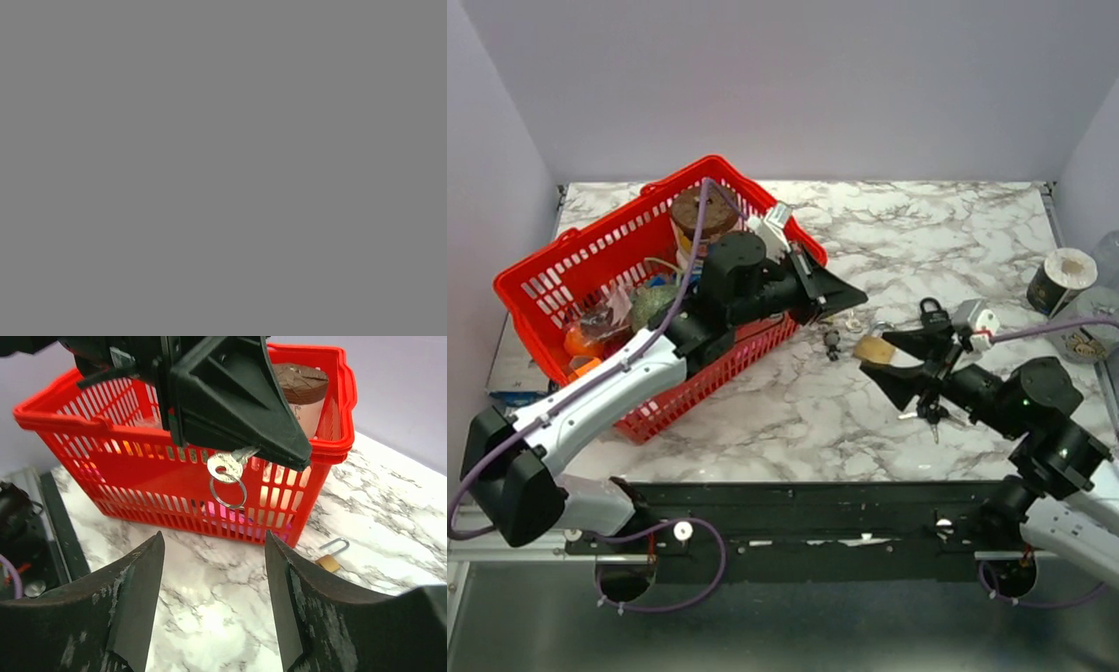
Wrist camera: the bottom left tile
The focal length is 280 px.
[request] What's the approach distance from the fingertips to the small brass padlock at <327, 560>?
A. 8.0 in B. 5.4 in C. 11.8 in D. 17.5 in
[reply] B. 5.4 in
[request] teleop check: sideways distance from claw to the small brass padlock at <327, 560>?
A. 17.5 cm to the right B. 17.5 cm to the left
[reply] A. 17.5 cm to the right
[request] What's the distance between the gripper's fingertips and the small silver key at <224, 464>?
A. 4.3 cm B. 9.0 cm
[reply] A. 4.3 cm
